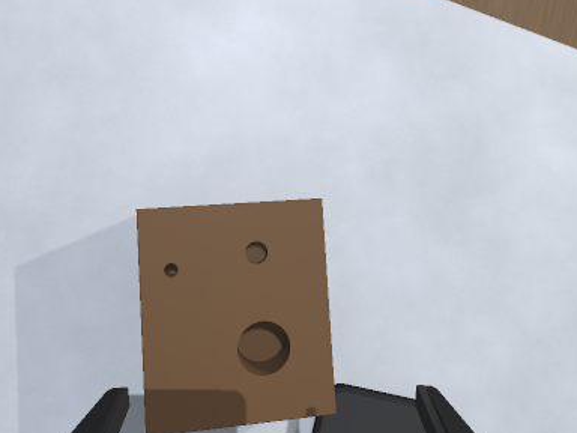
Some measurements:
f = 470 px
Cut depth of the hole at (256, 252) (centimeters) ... 0.7
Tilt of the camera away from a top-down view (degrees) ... 8
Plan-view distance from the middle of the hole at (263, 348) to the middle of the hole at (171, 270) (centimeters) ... 5.2
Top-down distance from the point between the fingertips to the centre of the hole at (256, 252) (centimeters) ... 2.2
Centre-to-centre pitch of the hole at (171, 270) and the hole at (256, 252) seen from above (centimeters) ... 3.7
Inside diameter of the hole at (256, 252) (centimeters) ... 1.0
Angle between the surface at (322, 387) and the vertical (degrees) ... 90
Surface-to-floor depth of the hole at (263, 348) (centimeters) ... 2.0
